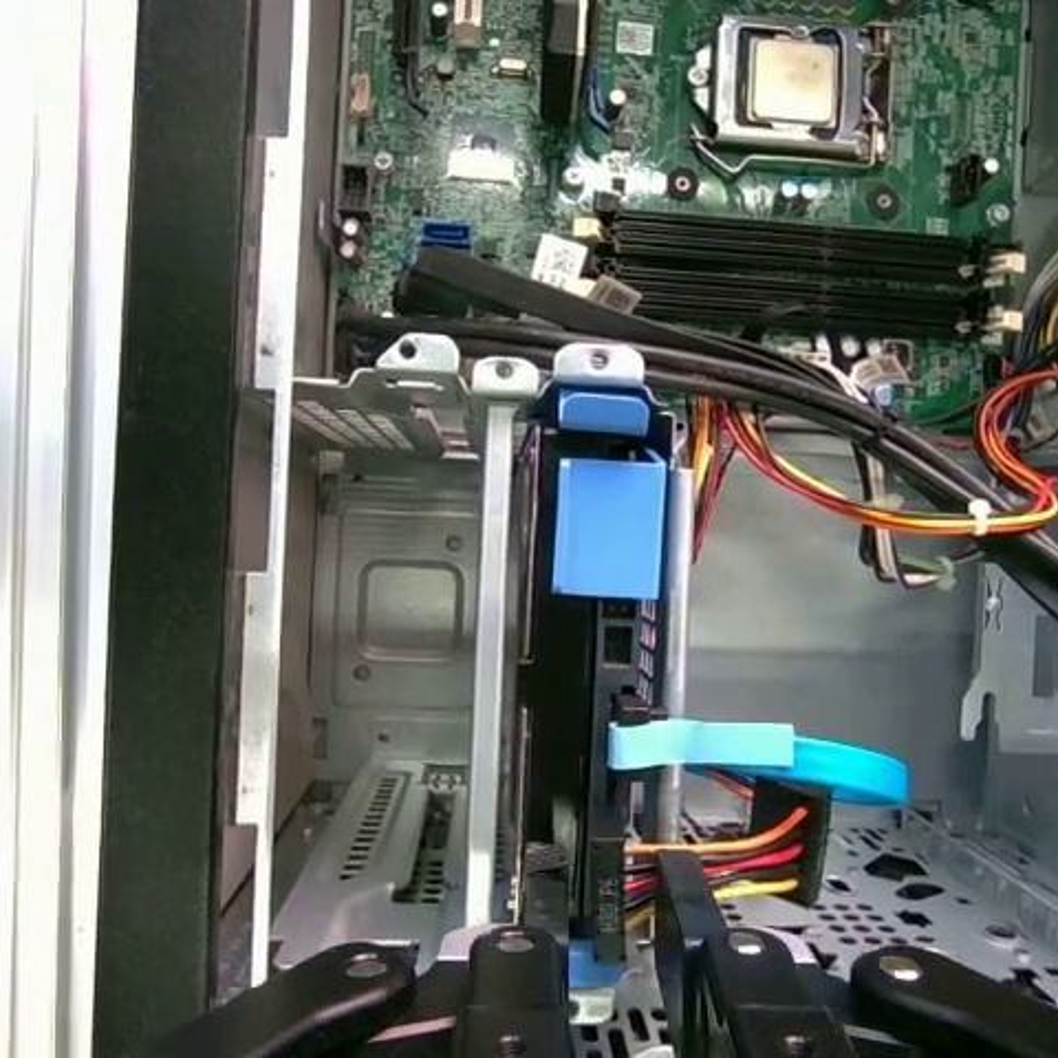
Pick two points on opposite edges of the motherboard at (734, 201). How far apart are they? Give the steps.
Actual size ≈ 24.1 cm
Opposite edges: (341, 190), (1011, 209)
Apparent size = √((1011 - 341)² + (209 - 190)²) = 670 px
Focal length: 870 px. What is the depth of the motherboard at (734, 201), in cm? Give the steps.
Depth = focal length × actual size / apparent size = 870 × 24.1 / 670 = 31.3 cm
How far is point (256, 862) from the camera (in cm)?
15.4
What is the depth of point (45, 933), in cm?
30.9
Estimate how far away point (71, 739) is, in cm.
30.9
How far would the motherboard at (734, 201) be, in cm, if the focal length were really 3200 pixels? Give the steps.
Depth = focal length × actual size / apparent size = 3200 × 24.1 / 670 = 115.1 cm
